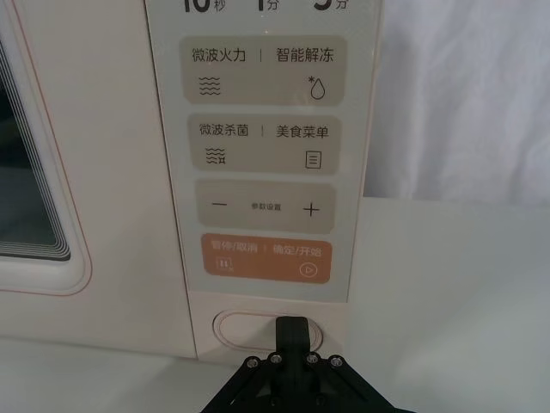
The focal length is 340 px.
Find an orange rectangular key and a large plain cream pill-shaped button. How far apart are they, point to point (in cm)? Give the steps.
Orange rectangular key: pixel (266, 256), depth ≈ 15.4 cm
Large plain cream pill-shaped button: pixel (246, 327), depth ≈ 17.6 cm
Offset in the image plane ≈ 4.2 cm
Depth offset = 17.6 - 15.4 = 2.2 cm
Total distance = √(offset in the image plane² + depth offset²) = √(4.2² + 2.2²) = 4.7 cm
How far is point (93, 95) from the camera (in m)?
0.132
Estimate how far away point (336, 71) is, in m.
0.116
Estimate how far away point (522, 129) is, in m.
0.452
